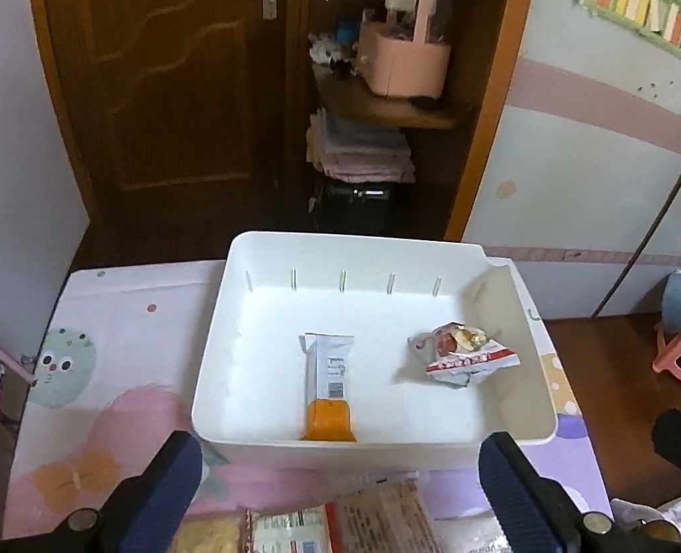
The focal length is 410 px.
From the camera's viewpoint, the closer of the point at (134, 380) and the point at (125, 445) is the point at (125, 445).
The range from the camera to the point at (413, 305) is 51.0 cm.
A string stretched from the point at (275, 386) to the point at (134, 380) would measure 16.4 cm.
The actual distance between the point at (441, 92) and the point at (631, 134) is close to 52.2 cm.
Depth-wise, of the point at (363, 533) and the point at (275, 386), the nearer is the point at (363, 533).
